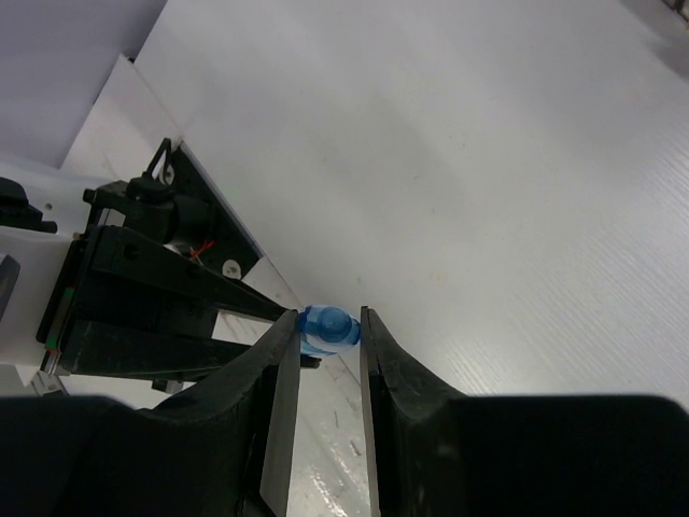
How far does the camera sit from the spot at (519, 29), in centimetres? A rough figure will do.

37 centimetres

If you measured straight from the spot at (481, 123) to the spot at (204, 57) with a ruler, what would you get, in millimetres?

362 millimetres

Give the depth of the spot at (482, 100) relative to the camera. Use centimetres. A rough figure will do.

38 centimetres

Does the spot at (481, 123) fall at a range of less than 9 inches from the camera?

No

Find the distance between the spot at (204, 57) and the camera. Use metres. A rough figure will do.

0.53 metres

